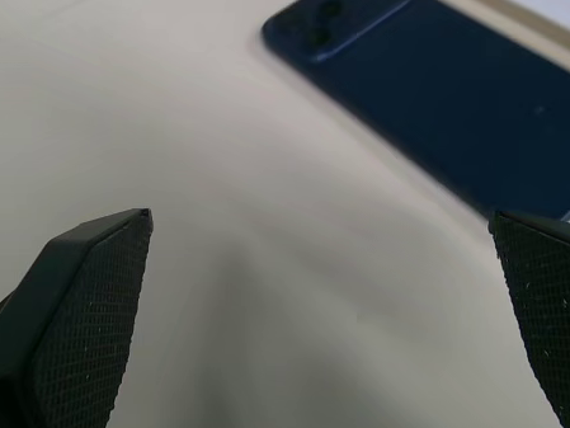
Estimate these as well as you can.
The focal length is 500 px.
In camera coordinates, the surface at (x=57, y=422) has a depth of 2.4 inches.
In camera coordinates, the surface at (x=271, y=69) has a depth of 8.7 inches.
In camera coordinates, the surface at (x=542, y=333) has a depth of 3.4 inches.
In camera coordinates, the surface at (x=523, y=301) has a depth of 3.6 inches.
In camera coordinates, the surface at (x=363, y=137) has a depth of 7.7 inches.
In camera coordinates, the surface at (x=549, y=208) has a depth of 6.5 inches.
